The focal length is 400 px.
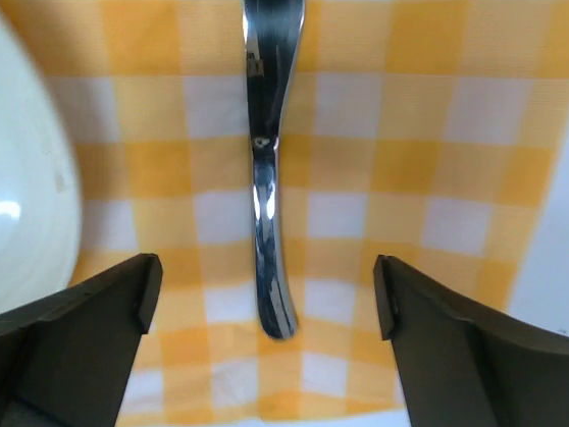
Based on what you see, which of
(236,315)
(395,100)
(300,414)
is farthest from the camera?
(300,414)

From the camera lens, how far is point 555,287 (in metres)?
0.235

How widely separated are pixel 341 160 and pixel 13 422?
135mm

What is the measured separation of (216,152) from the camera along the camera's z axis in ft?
0.534

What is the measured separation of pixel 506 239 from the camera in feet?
0.564

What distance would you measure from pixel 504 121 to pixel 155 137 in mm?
136

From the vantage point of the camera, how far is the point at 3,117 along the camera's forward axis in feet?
0.466

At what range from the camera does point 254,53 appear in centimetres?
14.5

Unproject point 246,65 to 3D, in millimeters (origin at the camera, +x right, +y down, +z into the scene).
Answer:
(-14, -55, 148)

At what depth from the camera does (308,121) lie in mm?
160

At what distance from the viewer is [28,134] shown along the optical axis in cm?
14.2

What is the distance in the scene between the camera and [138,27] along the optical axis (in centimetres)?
13.8

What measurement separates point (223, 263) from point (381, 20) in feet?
0.398

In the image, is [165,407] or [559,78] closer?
[559,78]

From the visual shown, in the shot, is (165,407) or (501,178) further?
(165,407)

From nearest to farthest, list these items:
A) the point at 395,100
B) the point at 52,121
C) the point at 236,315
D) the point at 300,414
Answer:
the point at 52,121
the point at 395,100
the point at 236,315
the point at 300,414

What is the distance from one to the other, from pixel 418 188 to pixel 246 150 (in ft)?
0.244

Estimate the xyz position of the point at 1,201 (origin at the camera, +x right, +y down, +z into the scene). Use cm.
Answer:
(-11.5, -0.5, 16.0)

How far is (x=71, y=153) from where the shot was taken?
156 millimetres

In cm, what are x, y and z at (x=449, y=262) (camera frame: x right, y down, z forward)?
(7.5, 2.2, 18.2)

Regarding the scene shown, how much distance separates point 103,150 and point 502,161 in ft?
0.522
